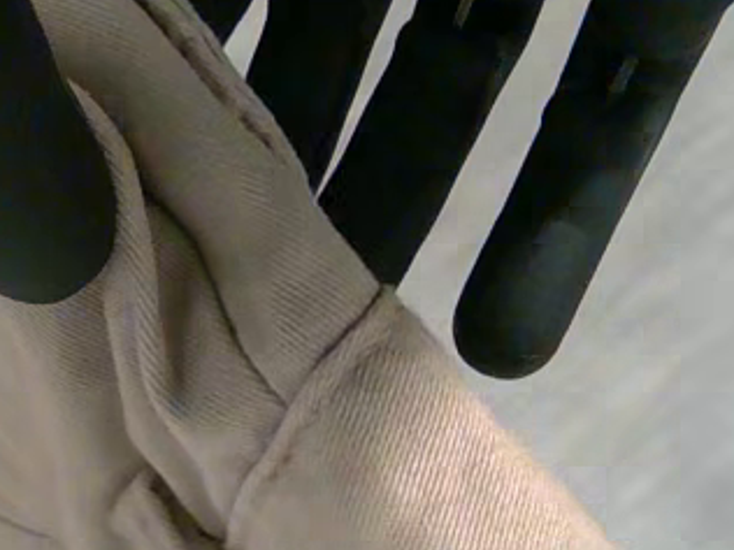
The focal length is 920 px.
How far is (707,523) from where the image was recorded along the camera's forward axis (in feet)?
1.783

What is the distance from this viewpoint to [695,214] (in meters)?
0.555

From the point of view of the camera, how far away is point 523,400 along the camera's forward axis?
22.77 inches

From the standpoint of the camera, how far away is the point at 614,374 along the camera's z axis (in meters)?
0.563

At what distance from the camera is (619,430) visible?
0.560m

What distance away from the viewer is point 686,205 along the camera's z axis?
0.557 meters

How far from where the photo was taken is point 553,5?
23.03 inches
